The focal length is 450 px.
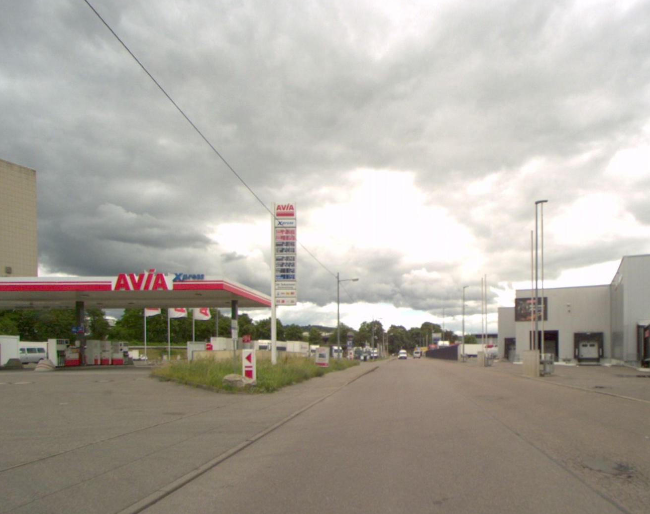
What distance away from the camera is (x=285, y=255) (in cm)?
2793

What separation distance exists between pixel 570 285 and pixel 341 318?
32.6 meters

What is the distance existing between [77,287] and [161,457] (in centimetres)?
2502

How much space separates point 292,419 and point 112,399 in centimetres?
732

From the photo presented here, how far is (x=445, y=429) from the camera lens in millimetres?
8248

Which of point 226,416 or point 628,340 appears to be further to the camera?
point 628,340

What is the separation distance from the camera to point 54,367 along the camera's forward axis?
30.4m

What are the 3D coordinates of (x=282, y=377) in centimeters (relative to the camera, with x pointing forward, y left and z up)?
(1855, 165, -492)

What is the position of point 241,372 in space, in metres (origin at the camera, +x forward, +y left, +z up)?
(19.30, 3.41, -4.83)

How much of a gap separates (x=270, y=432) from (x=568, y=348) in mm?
53311

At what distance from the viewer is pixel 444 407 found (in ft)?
36.6

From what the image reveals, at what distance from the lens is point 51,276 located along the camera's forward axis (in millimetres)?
29959

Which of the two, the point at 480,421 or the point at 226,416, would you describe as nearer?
the point at 480,421

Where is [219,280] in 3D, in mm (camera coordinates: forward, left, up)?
(28112, 5814, -1528)

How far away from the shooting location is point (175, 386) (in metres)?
18.6

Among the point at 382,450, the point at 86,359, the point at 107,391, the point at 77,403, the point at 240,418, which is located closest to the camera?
the point at 382,450

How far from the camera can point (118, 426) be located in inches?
400

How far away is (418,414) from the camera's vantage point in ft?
33.6

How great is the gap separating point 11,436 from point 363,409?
772 cm

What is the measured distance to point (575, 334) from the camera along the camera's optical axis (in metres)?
51.4

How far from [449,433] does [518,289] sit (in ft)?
177

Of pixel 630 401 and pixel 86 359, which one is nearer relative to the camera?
pixel 630 401

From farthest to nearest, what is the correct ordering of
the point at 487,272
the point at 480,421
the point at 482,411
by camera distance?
the point at 487,272 > the point at 482,411 > the point at 480,421
